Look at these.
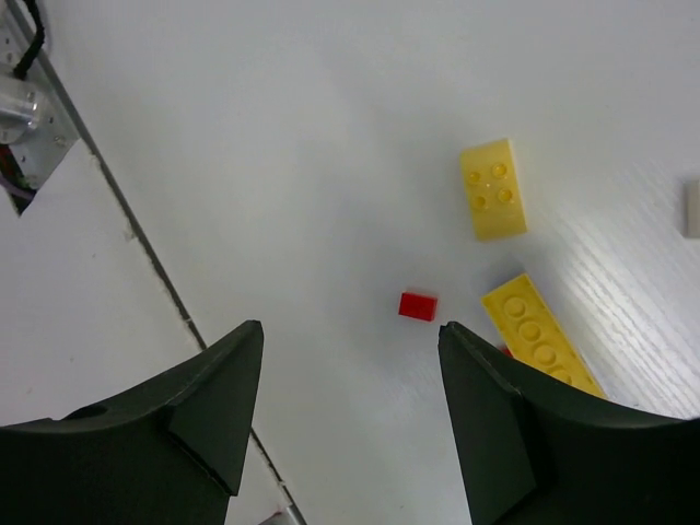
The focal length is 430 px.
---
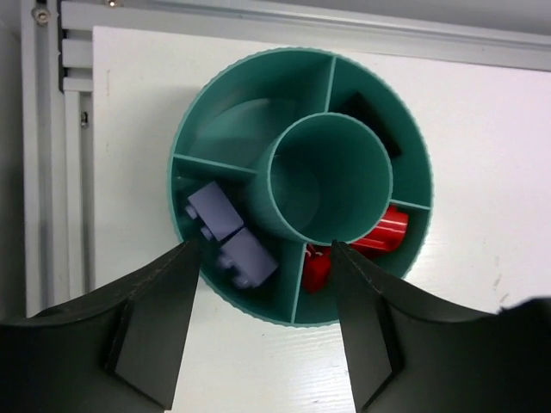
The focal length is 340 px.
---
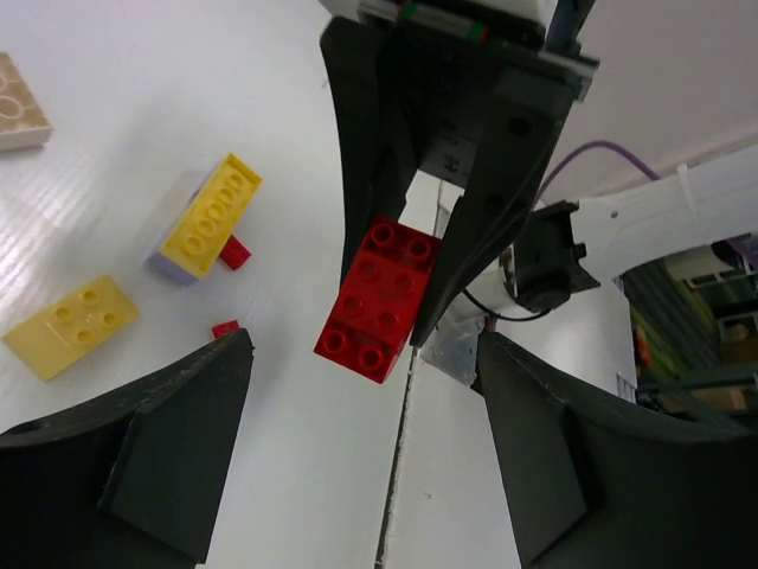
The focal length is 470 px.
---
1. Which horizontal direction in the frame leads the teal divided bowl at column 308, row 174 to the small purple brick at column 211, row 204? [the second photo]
left
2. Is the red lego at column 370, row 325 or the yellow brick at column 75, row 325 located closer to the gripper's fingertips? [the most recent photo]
the red lego
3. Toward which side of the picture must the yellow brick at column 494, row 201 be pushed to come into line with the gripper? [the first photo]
left
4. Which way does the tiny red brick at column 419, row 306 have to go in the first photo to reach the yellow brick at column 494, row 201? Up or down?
up
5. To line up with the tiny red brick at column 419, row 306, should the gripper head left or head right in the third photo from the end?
right
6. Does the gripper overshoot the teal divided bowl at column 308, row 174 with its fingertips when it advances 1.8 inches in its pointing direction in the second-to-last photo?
no
